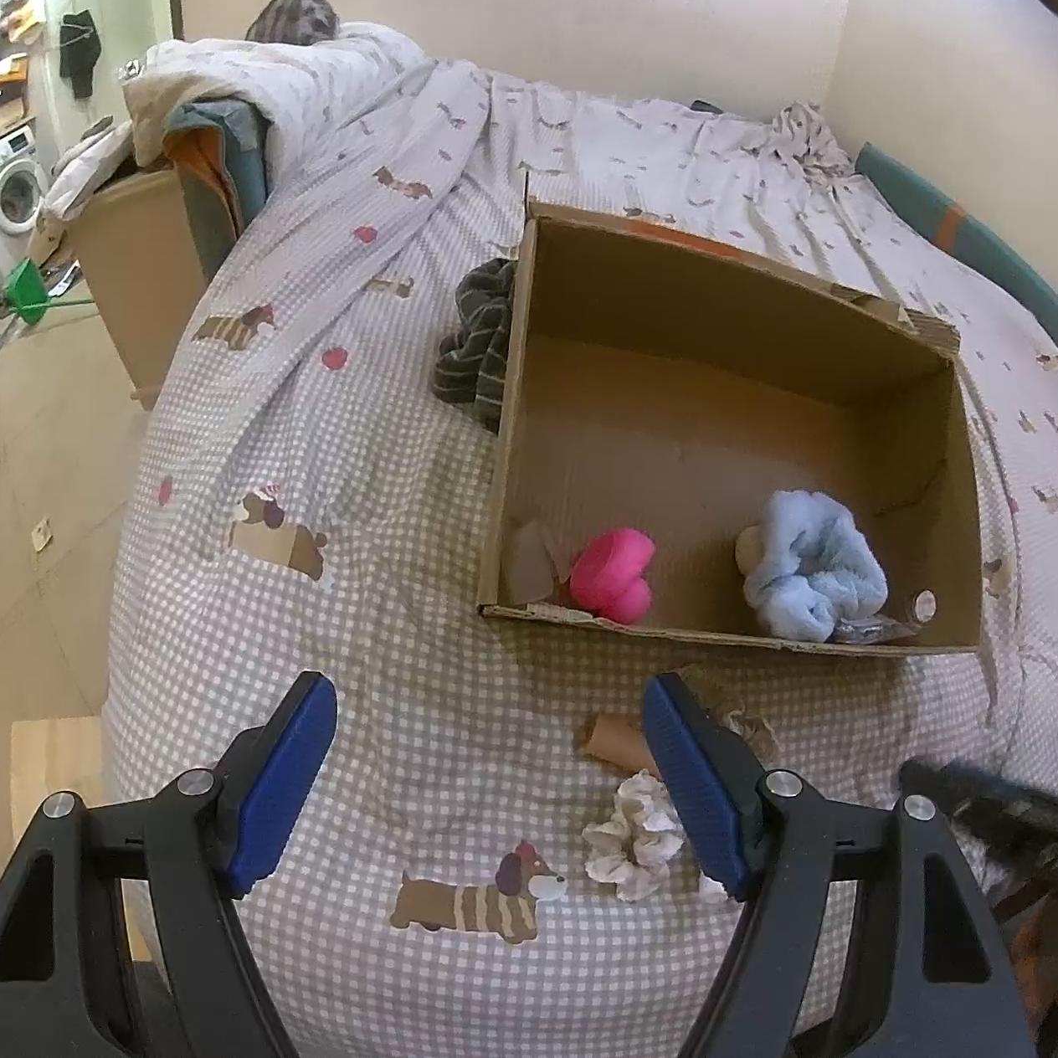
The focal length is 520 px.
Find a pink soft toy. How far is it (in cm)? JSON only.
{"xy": [613, 572], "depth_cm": 24.2}
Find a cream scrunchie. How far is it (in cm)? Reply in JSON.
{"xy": [633, 838], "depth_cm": 19.3}
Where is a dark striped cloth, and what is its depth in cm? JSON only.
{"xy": [479, 343], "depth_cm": 32.3}
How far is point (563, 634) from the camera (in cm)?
25.0
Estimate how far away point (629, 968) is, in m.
0.159
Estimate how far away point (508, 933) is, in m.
0.170
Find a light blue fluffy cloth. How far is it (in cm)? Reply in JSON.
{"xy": [812, 570], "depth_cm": 24.2}
